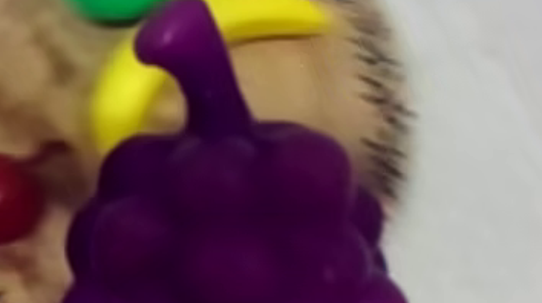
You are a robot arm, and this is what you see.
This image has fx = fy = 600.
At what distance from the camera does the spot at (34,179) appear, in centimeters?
26.7 cm
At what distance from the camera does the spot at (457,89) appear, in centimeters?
34.3 cm
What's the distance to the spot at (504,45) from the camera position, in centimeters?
35.4 cm
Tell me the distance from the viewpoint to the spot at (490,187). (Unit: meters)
0.332 m
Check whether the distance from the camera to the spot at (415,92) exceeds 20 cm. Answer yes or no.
yes
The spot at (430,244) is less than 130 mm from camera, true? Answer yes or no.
no
